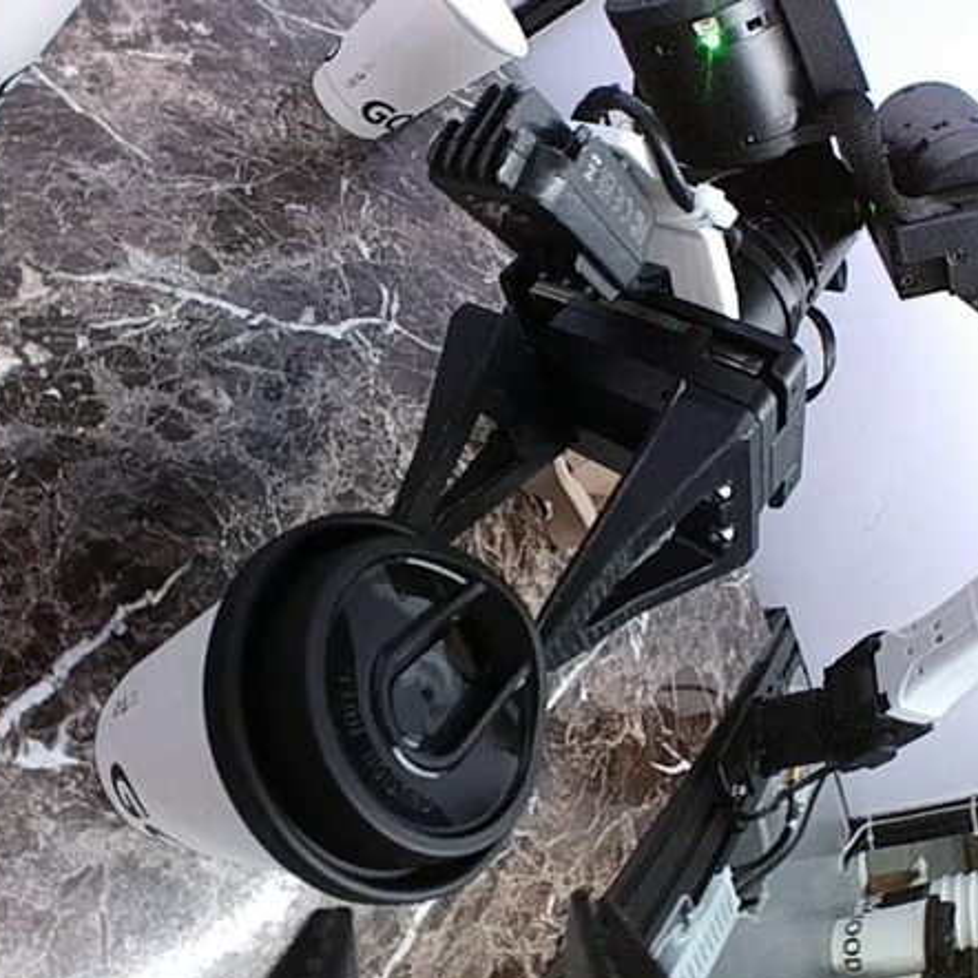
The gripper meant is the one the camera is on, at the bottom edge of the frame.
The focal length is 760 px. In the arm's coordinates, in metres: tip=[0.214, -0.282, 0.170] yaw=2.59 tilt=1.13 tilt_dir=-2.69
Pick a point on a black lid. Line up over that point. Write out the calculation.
Black lid: at (372, 673)
Where the gripper would land: (54, 880)
Gap right in the picture ≈ 0.013 m
Gap up in the picture ≈ 0.047 m
Picture right, in the arm's axes = (cos(yaw), sin(yaw)) = (cos(2.59), sin(2.59)) = (-0.852, 0.524)
Picture up, in the arm's axes = (-sin(yaw), cos(yaw)) = (-0.524, -0.852)
Move = gap right × picture right + gap up × picture up = 0.013 × (-0.852, 0.524) + 0.047 × (-0.524, -0.852) = (-0.036, -0.033) m
Goal = tip + move = (0.214, -0.282) + (-0.036, -0.033) = (0.178, -0.315) m
Length of the move = √((-0.036)² + (-0.033)²) = 0.049 m
Lined up before the move (within 0.02 m)? 0.049 ≥ 0.02, so no
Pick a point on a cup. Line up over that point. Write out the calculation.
Cup: at (408, 54)
Where the gripper would land: (54, 880)
Gap right in the picture ≈ 0.064 m
Gap up in the picture ≈ 0.410 m
Picture right, in the arm's axes = (cos(yaw), sin(yaw)) = (cos(2.59), sin(2.59)) = (-0.852, 0.524)
Picture up, in the arm's axes = (-sin(yaw), cos(yaw)) = (-0.524, -0.852)
Move = gap right × picture right + gap up × picture up = 0.064 × (-0.852, 0.524) + 0.410 × (-0.524, -0.852) = (-0.269, -0.316) m
Goal = tip + move = (0.214, -0.282) + (-0.269, -0.316) = (-0.055, -0.598) m
Length of the move = √((-0.269)² + (-0.316)²) = 0.415 m
Lined up before the move (within 0.02 m)? 0.415 ≥ 0.02, so no
